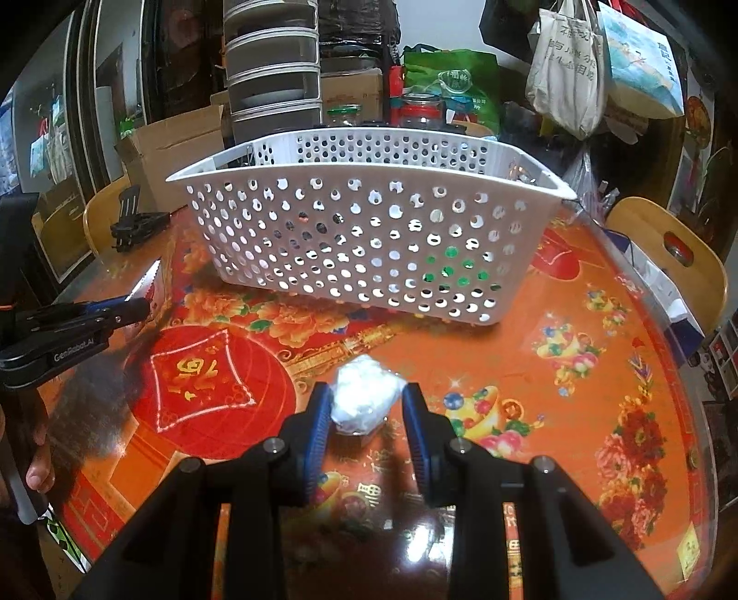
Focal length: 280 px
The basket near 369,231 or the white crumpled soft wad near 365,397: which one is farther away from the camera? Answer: The basket
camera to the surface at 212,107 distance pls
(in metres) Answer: 0.417 metres
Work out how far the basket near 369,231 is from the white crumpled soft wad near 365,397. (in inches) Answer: 3.9 inches
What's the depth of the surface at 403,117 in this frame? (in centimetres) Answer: 50.5 centimetres
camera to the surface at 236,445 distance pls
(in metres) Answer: 0.152 metres
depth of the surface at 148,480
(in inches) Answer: 4.9 inches
